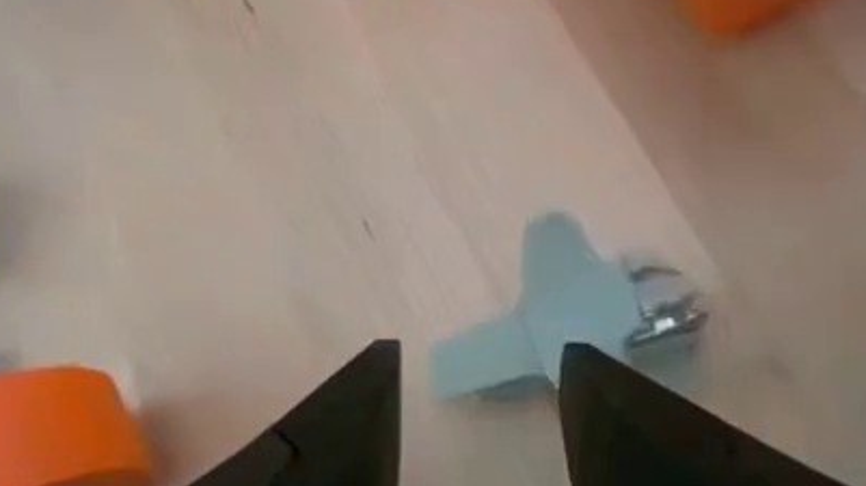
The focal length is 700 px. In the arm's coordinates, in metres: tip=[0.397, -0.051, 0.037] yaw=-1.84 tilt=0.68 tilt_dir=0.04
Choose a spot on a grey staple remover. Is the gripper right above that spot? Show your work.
Grey staple remover: pixel (566, 309)
Spot straight below the gripper: (524, 402)
Offset right in the picture ≈ 0.010 m
Offset up in the picture ≈ 0.018 m
Picture right, in the arm's axes = (cos(yaw), sin(yaw)) = (cos(-1.84), sin(-1.84)) = (-0.266, -0.964)
Picture up, in the arm's axes = (-sin(yaw), cos(yaw)) = (0.964, -0.266)
Move = offset right · picture right + offset up · picture up = 0.010 · (-0.266, -0.964) + 0.018 · (0.964, -0.266) = (0.015, -0.014) m
New position = tip + move = (0.397, -0.051) + (0.015, -0.014) = (0.412, -0.065) m
Length of the move = √(0.015² + (-0.014)²) = 0.021 m
Lined up (within 0.02 m)? 0.021 ≥ 0.02, so no
